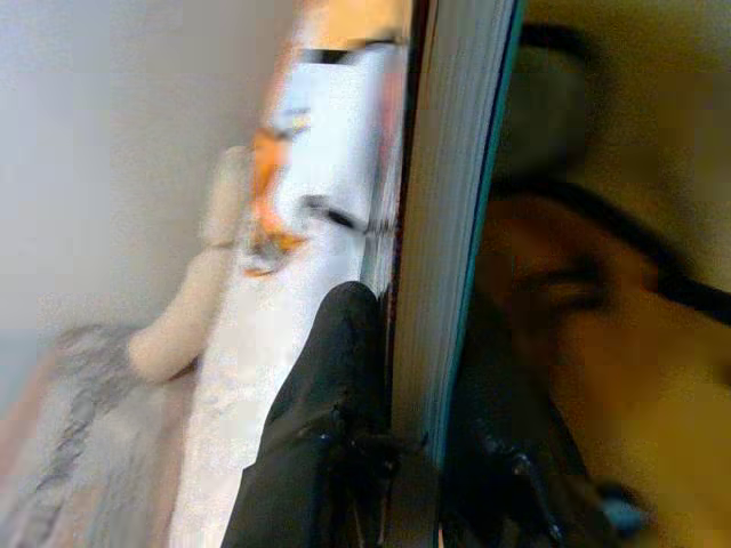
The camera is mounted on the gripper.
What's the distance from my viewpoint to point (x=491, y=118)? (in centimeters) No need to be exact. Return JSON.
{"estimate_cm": 6}
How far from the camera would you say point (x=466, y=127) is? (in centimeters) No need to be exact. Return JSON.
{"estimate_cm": 6}
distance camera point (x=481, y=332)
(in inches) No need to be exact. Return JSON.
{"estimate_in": 3}
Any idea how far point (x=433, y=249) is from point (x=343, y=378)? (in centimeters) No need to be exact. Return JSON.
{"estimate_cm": 2}
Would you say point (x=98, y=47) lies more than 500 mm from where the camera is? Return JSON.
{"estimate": true}
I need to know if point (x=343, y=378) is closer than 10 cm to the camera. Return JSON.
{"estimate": true}
